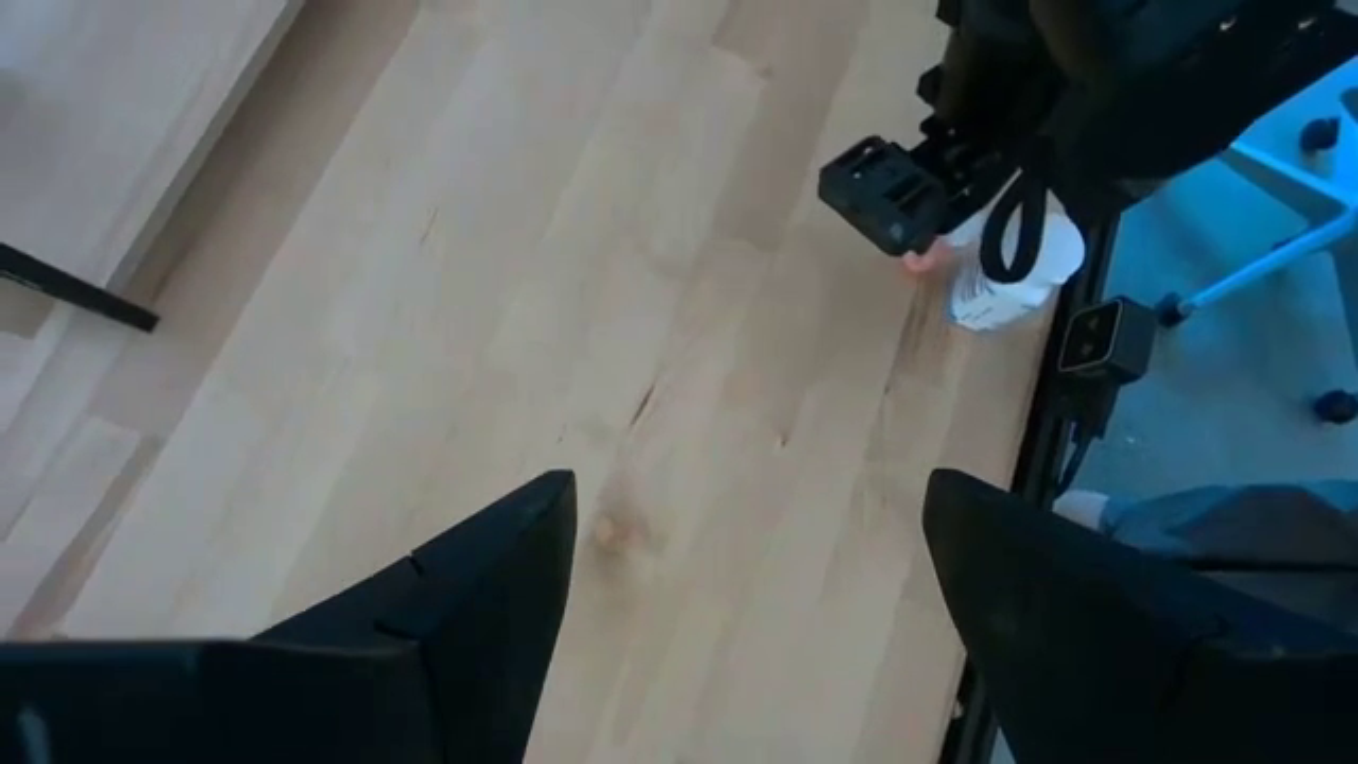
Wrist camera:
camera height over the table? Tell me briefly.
The camera is at 16.3 inches.
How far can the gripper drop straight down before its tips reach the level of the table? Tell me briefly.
The drop is 12.0 inches.
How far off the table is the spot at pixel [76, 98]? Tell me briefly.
It's 1.9 inches up.
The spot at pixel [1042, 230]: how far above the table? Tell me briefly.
It's 3.5 inches up.
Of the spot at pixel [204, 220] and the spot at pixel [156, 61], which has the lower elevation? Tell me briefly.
The spot at pixel [204, 220] is lower.
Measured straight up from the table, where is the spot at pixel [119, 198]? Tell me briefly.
Its height is 1.9 inches.
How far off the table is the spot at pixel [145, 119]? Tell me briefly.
Its height is 1.9 inches.
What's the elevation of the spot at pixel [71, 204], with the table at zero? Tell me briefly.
Its height is 1.9 inches.
